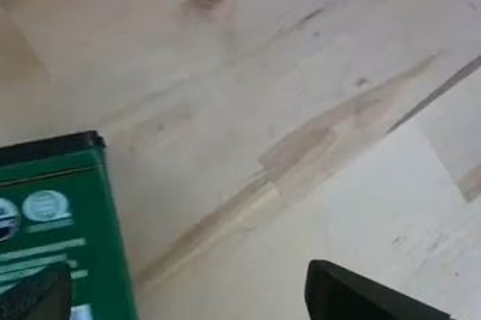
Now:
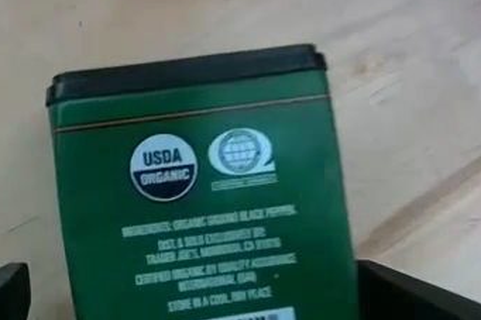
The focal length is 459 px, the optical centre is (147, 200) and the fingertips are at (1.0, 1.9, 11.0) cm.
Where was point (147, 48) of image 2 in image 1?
[3, 125]
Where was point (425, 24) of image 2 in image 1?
[206, 92]
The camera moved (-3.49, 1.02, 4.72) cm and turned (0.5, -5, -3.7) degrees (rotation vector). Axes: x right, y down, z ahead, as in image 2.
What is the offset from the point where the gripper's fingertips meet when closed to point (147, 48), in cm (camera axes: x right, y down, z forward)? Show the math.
Match in image 1: (3, 125)
Lens distortion: small
With the camera's turn undone = (3, 125) rotated by (-0.5, 5, 3.7) degrees = (51, 123)
Parallax in x = 51 - 147 = -96 px
Pixels from centre = 51 - 147 = -96 px
Depth = (focal length · move right - pixels from centre · move ahead) / parallax = (459 · (-3.49) - (-96) · 4.72) / (-96) = (-1601.91 - (-453.12)) / (-96) = -1148.79 / (-96) = 12.0 cm
Right of the camera = (x - centre x) · depth / focal length = (147 - 147) · 12.0 / 459 = 0.0 cm
Down from the camera = (y - centre y) · depth / focal length = (48 - 200) · 12.0 / 459 = -4.0 cm
Offset = (right, down, depth) - fingertips = (0.0, -4.0, 12.0) - (1.0, 1.9, 11.0) = (-1.0, -5.9, 1.0) cm
Is that point where the fingertips would close? no
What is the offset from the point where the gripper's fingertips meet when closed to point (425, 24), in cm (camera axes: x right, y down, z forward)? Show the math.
Match in image 1: (206, 92)
Lens distortion: small
With the camera's turn undone = (206, 92) rotated by (-0.5, 5, 3.7) degrees = (254, 100)
Parallax in x = 254 - 425 = -171 px
Pixels from centre = 254 - 147 = 107 px
Depth = (focal length · move right - pixels from centre · move ahead) / parallax = (459 · (-3.49) - 107 · 4.72) / (-171) = (-1601.91 - 505.04) / (-171) = -2106.95 / (-171) = 12.3 cm
Right of the camera = (x - centre x) · depth / focal length = (425 - 147) · 12.3 / 459 = 7.4 cm
Down from the camera = (y - centre y) · depth / focal length = (24 - 200) · 12.3 / 459 = -4.7 cm
Offset = (right, down, depth) - fingertips = (7.4, -4.7, 12.3) - (1.0, 1.9, 11.0) = (6.4, -6.6, 1.3) cm
Is that point where the fingertips would close? no
